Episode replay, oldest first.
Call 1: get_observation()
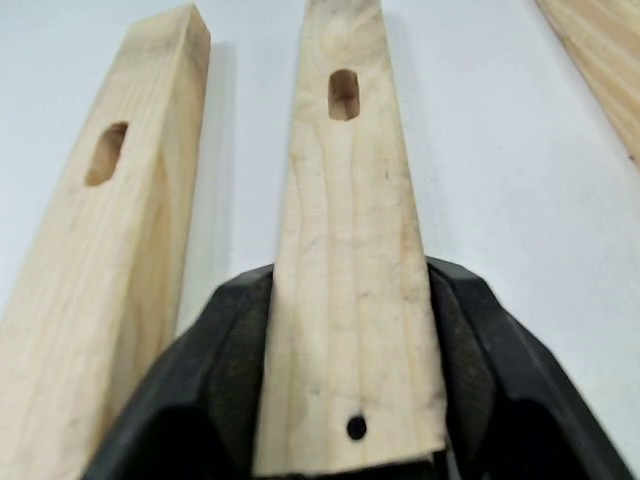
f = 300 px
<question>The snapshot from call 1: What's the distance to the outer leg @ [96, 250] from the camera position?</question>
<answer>3.4 in</answer>
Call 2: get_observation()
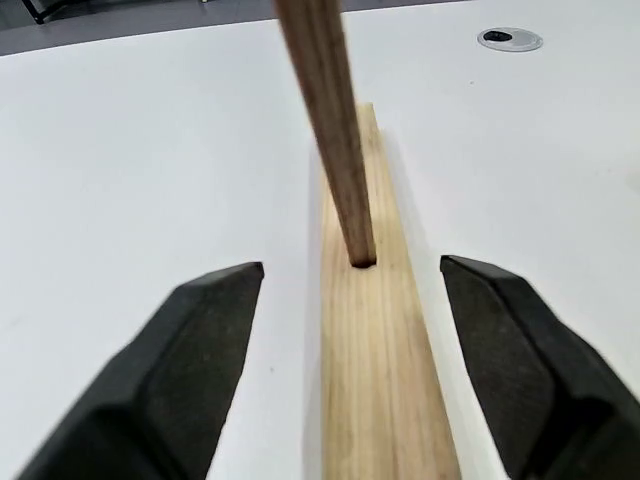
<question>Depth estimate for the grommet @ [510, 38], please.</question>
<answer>12.5 in</answer>
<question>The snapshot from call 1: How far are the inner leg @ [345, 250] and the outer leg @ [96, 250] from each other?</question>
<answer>2.8 in</answer>
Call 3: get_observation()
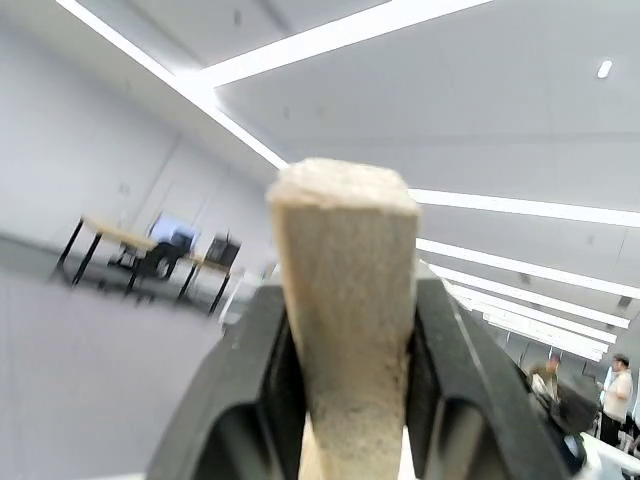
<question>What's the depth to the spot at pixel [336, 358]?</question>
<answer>2.5 in</answer>
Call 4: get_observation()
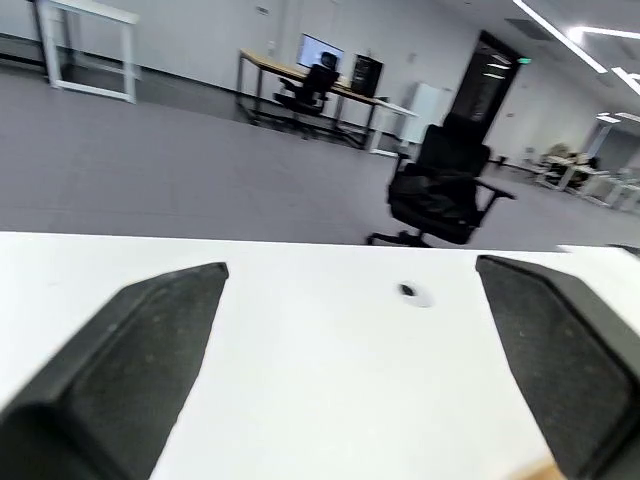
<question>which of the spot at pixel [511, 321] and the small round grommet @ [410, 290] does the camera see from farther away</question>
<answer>the small round grommet @ [410, 290]</answer>
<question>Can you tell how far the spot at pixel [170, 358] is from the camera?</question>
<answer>2.7 in</answer>
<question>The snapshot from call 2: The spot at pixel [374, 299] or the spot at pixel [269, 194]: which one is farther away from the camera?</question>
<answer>the spot at pixel [269, 194]</answer>
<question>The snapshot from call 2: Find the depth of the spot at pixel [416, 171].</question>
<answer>8.1 in</answer>
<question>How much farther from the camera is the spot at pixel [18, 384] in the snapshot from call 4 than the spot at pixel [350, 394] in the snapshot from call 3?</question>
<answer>7.4 in</answer>
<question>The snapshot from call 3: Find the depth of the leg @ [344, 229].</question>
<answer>2.2 in</answer>
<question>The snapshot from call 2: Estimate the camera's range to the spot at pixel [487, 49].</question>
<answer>12.3 in</answer>
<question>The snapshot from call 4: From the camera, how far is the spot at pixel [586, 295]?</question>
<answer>2.6 in</answer>
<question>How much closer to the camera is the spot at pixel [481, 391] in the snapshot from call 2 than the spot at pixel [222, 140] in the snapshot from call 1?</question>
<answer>2.5 in</answer>
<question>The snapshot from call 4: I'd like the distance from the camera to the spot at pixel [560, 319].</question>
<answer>2.5 in</answer>
